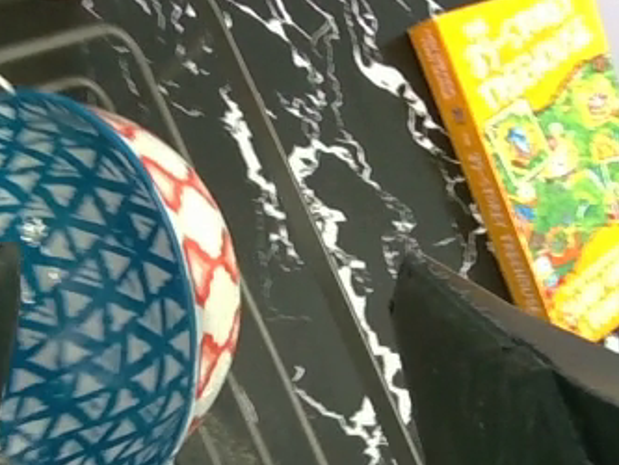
the yellow book is the destination; in depth from the camera, the blue patterned bowl seen at (36, 175) goes farther
Moving the yellow book over to the blue patterned bowl seen at (36, 175) requires a horizontal shift in the frame to the left.
Sliding the blue patterned bowl seen at (36, 175) over to the yellow book would move it in the image in this vertical direction: down.
